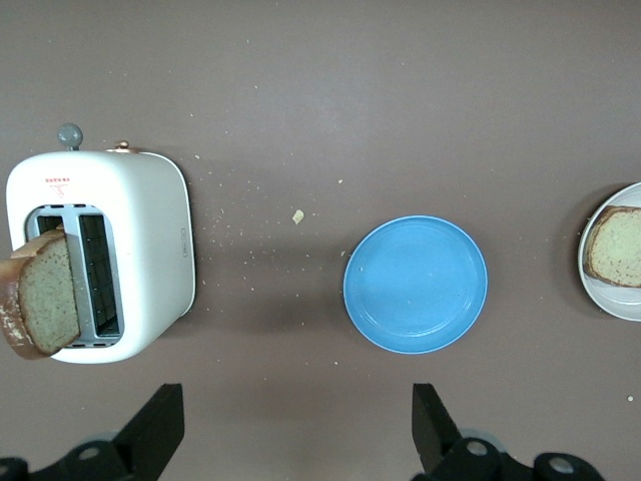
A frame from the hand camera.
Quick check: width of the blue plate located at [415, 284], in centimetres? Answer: 20.0 centimetres.
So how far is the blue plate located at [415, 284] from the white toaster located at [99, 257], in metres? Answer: 0.398 metres.
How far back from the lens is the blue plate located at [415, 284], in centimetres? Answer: 55.3 centimetres.
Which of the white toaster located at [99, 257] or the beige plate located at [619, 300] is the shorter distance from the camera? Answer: The white toaster.
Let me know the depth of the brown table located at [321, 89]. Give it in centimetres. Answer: 50.9 centimetres.
